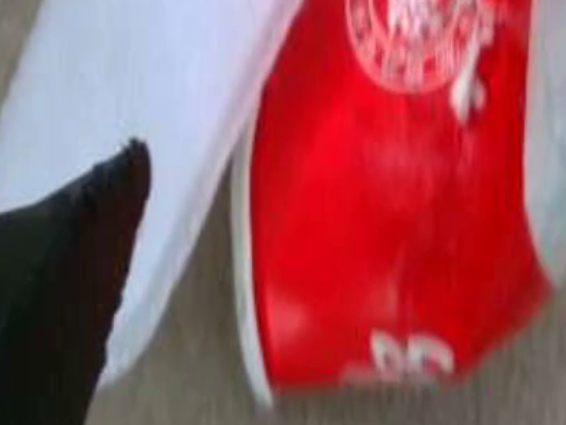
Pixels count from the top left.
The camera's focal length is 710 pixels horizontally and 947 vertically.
the red wrapper at pixel column 399, row 120 vs pixel column 376, row 408 farther: pixel column 376, row 408
lens-to-pixel column 392, row 5 distance (inches): 6.5
sensor-to-pixel column 262, row 65 distance (inches): 6.7
camera range to pixel column 300, row 71 (inches): 6.7
distance from the red wrapper at pixel column 399, row 120 to pixel column 431, row 133 (inches): 0.3
line length pixel column 300, row 71 to pixel column 272, row 25 (inches): 0.4
pixel column 431, row 133 depth (from camera) (inches): 6.3
Distance (pixel column 376, row 408, pixel column 262, row 65) (inches): 3.2
